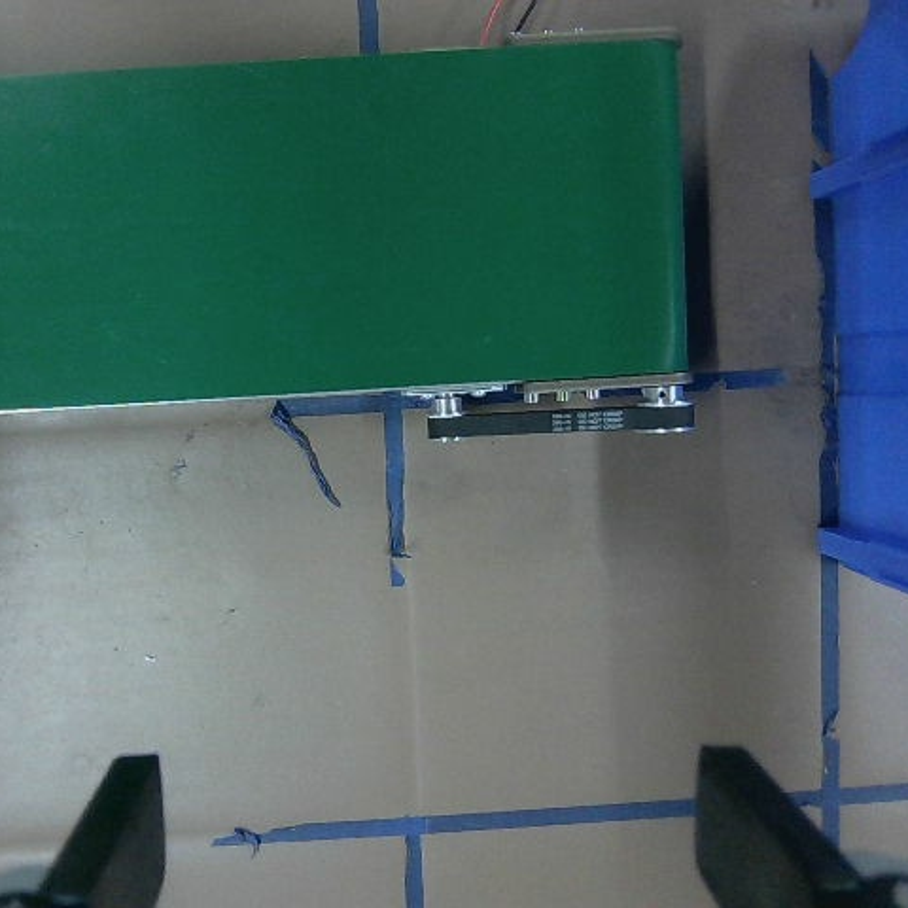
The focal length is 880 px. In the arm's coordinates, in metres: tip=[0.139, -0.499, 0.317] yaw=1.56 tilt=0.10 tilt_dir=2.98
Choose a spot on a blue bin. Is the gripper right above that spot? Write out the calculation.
Blue bin: at (888, 193)
Spot straight below the gripper: (376, 549)
Gap right in the picture ~ 0.241 m
Gap up in the picture ~ 0.171 m
Picture right, in the arm's axes = (cos(yaw), sin(yaw)) = (cos(1.56), sin(1.56)) = (0.011, 1.000)
Picture up, in the arm's axes = (-sin(yaw), cos(yaw)) = (-1.000, 0.011)
Move = gap right * picture right + gap up * picture up = 0.241 * (0.011, 1.000) + 0.171 * (-1.000, 0.011) = (-0.168, 0.243) m
Target = tip + move = (0.139, -0.499) + (-0.168, 0.243) = (-0.029, -0.256) m
Length of the move = sqrt((-0.168)**2 + 0.243**2) = 0.295 m
Lined up (within 0.02 m)? 0.295 >= 0.02, so no
